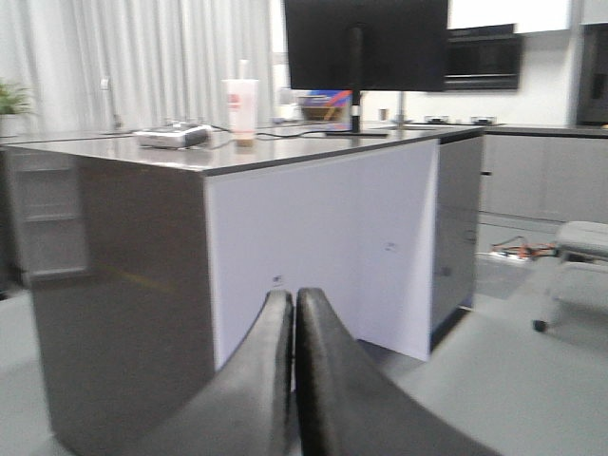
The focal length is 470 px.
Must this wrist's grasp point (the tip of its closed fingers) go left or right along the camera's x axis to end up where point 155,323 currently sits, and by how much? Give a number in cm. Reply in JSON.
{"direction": "left", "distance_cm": 30.4}

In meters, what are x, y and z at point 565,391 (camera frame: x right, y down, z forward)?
(0.845, 0.578, 1.469)

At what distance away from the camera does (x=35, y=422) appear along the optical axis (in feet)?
5.205

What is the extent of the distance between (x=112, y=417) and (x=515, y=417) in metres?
1.110

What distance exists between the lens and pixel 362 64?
1.766m

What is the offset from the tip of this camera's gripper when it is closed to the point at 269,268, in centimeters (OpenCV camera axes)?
(-6.8, 14.5, 119.5)

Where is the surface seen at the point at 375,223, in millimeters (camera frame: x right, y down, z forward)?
(296, 63, 1691)

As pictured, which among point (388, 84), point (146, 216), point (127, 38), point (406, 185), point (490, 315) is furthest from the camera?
point (127, 38)

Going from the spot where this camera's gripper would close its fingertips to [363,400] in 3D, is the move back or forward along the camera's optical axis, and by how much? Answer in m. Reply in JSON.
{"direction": "back", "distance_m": 0.047}

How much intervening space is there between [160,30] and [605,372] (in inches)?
165.20

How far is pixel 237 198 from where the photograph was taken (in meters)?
1.203

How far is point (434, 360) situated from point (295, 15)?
133.4 cm

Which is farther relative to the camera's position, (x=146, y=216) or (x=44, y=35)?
(x=44, y=35)

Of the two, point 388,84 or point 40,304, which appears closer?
point 40,304

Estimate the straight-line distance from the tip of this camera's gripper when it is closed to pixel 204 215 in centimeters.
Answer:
76.7

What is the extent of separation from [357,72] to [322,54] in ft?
0.505

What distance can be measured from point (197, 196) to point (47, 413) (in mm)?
1240

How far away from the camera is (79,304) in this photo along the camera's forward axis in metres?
1.218

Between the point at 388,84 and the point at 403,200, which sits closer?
the point at 403,200

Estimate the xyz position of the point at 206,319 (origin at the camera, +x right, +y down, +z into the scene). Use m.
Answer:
(-0.148, 0.194, 0.803)

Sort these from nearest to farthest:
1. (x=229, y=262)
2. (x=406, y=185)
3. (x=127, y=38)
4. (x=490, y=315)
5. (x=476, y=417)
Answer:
(x=229, y=262), (x=476, y=417), (x=406, y=185), (x=490, y=315), (x=127, y=38)

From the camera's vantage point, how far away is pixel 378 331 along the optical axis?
1.769m

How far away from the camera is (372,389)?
7.9 centimetres

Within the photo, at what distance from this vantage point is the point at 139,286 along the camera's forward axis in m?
1.045

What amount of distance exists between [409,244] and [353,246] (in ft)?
0.649

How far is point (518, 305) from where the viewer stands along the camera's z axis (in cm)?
210.2

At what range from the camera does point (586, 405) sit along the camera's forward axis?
1405 millimetres
